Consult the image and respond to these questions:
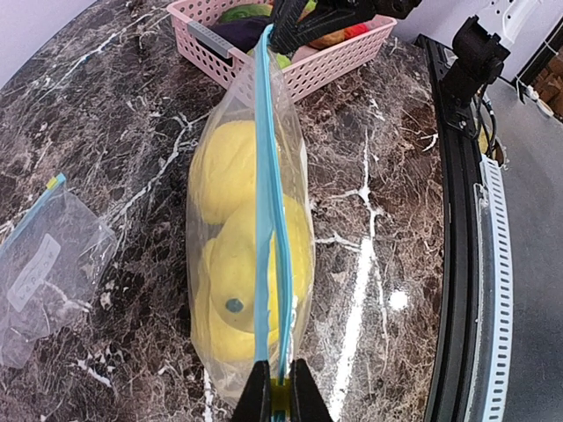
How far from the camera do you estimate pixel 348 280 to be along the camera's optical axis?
0.933 ft

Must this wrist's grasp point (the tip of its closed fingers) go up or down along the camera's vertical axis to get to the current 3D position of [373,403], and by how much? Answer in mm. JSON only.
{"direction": "down", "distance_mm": 125}

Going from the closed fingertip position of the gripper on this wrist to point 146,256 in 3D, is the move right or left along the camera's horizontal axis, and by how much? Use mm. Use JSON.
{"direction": "left", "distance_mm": 123}

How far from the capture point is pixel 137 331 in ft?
0.771

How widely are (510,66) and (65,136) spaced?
0.902 metres

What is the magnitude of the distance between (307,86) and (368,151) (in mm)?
112

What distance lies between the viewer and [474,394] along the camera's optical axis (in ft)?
0.788

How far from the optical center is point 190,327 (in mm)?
245

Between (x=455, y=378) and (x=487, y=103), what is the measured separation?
0.461m

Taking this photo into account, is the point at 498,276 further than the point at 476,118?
No

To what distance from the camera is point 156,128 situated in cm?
33.0

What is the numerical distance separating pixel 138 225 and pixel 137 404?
17.0 centimetres

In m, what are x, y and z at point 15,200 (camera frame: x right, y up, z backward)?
(-0.303, 0.014, -0.263)

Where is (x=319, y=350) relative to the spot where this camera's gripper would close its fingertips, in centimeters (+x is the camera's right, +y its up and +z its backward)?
(3.9, -7.0, -15.9)

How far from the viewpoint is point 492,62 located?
1.072ft

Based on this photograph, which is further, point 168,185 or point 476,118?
point 476,118

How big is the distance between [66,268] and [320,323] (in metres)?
0.252

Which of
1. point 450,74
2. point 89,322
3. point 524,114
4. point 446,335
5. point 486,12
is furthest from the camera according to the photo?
point 524,114

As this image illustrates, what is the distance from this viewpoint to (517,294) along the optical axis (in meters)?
0.299

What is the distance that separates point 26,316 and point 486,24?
2.229 ft

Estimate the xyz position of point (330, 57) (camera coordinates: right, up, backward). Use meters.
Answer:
(0.070, 0.192, -0.337)

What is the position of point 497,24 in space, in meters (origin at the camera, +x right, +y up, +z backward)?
(0.319, 0.269, -0.288)

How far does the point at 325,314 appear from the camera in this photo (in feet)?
0.875

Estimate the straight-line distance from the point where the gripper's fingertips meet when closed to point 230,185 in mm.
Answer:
117

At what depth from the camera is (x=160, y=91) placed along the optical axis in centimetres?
35.7

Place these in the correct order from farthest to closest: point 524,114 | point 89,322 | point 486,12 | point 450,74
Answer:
point 524,114 → point 450,74 → point 486,12 → point 89,322

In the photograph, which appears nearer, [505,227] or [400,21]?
[505,227]
